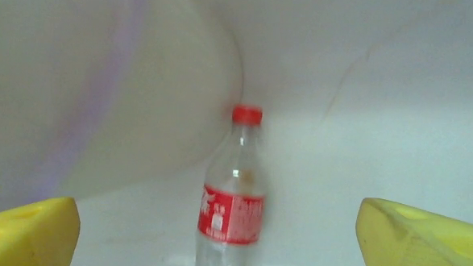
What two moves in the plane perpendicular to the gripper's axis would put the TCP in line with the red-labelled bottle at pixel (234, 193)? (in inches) The gripper should go 0.6 in right and 5.2 in down.
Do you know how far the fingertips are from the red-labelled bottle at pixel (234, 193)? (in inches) 7.9 in away.
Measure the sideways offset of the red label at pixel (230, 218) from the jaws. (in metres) It's 0.012 m right.
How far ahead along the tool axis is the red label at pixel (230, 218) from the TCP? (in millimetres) Around 138 mm forward.
